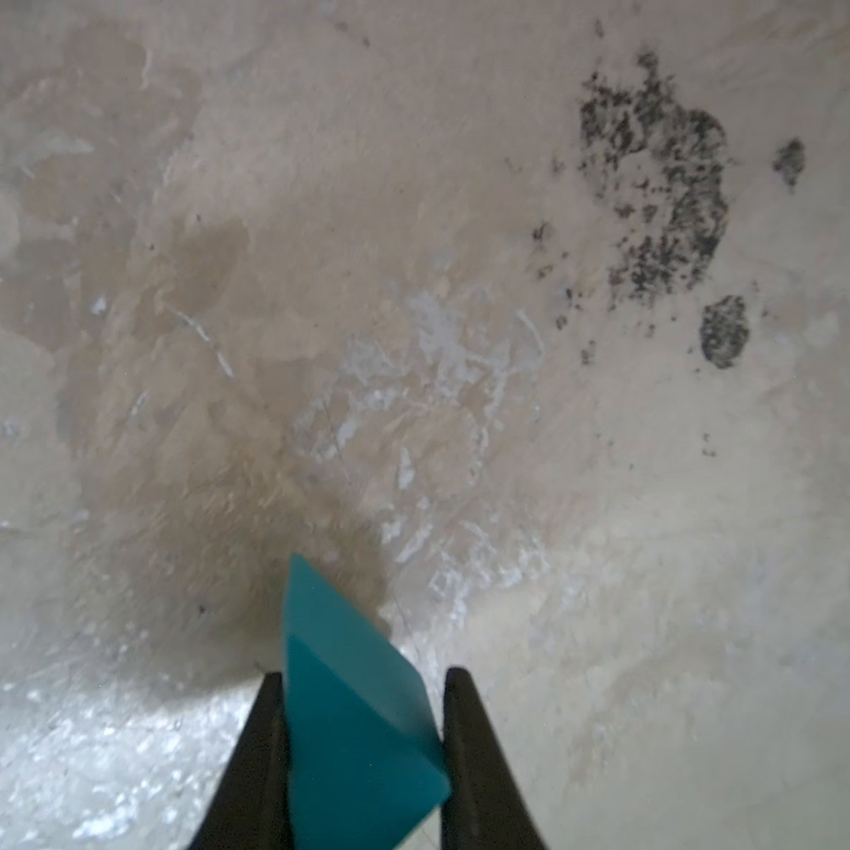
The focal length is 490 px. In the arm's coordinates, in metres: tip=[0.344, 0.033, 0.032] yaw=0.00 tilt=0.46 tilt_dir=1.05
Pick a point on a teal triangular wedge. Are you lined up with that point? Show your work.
Teal triangular wedge: at (338, 648)
Spot straight below the gripper: (349, 705)
Offset right in the picture ~ -0.004 m
Offset up in the picture ~ 0.014 m
Picture right, in the arm's axes = (cos(yaw), sin(yaw)) = (cos(0.00), sin(0.00)) = (1.000, 0.000)
Picture up, in the arm's axes = (-sin(yaw), cos(yaw)) = (0.000, 1.000)
Move = offset right * picture right + offset up * picture up = -0.004 * (1.000, 0.000) + 0.014 * (0.000, 1.000) = (-0.004, 0.014) m
Goal = tip + move = (0.344, 0.033) + (-0.004, 0.014) = (0.340, 0.047) m
Distance to move = sqrt((-0.004)**2 + 0.014**2) = 0.015 m
Lined up (within 0.02 m)? 0.015 < 0.02, so yes
